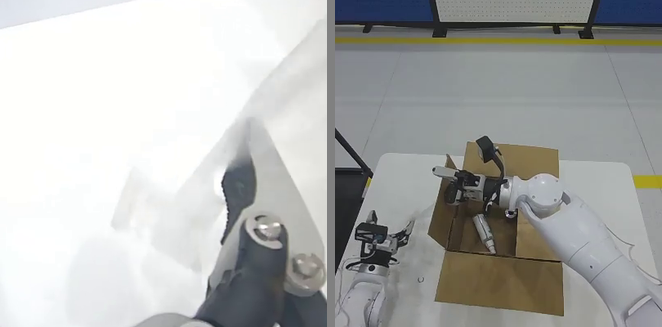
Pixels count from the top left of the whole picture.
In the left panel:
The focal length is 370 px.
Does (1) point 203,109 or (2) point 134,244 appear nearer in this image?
(2) point 134,244

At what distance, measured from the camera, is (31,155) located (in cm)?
28.2

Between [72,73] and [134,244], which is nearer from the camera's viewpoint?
[134,244]

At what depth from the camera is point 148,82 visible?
327 mm

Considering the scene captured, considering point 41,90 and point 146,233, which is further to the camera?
point 41,90

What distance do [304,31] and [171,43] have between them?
0.12m

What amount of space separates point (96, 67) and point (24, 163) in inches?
4.84

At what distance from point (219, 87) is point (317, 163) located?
94mm

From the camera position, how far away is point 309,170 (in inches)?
10.62

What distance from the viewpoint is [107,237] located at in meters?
0.24

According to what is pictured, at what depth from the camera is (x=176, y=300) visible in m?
0.22

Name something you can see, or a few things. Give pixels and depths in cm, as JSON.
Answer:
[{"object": "white table", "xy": [63, 60], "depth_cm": 35.2}]

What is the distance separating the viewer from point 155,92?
1.049 ft

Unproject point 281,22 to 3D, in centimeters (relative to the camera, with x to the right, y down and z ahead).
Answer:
(11.1, -13.4, 36.6)

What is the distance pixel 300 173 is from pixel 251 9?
196mm

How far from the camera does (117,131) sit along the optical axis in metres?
0.30

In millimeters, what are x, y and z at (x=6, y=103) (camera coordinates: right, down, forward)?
(-144, -54, 320)

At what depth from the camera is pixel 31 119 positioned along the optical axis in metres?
0.31
